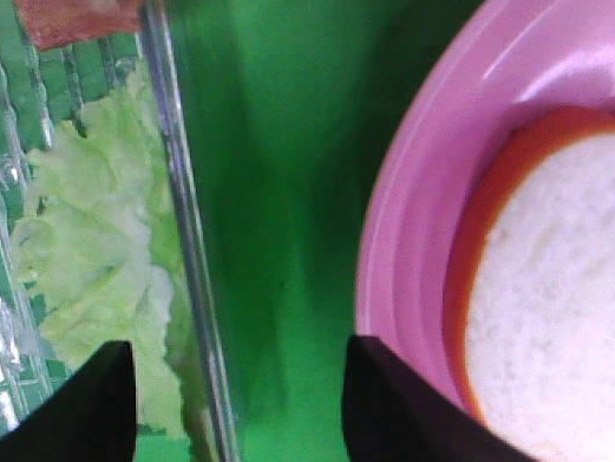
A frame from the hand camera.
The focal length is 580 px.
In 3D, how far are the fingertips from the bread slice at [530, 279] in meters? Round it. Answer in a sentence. The straight-line distance between the gripper tips and the bread slice at [530, 279] is 0.08 metres.
